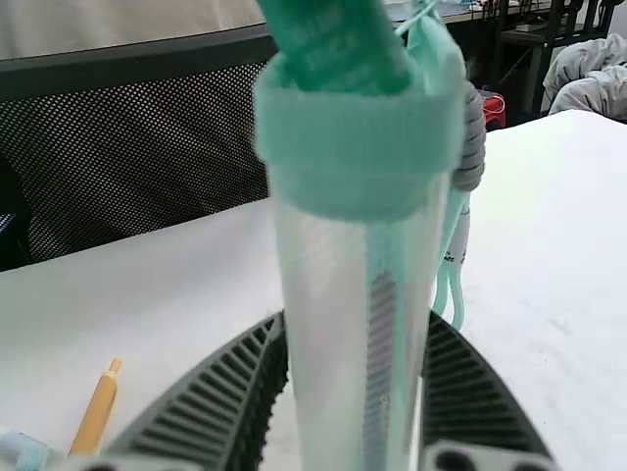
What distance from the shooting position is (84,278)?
1.218 ft

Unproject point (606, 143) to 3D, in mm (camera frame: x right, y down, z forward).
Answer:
(340, -107, 513)

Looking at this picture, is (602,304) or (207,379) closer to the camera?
(207,379)

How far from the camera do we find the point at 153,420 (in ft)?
0.290

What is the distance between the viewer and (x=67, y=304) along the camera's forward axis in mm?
345

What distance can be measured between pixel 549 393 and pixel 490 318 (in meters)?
0.061

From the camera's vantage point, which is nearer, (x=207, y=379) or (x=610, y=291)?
(x=207, y=379)

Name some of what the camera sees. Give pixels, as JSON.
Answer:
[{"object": "grey zip slider", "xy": [472, 148]}, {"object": "teal-rimmed clear pouch", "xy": [360, 162]}]

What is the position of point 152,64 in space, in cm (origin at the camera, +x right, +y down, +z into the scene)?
(-12.6, -13.4, 34.8)

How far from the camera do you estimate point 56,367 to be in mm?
292

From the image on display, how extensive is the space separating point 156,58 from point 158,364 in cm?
23.0

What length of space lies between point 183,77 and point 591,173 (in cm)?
41.2

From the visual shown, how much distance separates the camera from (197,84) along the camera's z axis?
0.391m

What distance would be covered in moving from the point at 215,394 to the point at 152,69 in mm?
322

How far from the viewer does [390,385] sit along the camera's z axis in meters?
0.107

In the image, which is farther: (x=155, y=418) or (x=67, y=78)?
(x=67, y=78)

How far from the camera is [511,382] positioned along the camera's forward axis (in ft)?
0.846

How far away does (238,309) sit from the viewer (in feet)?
1.060
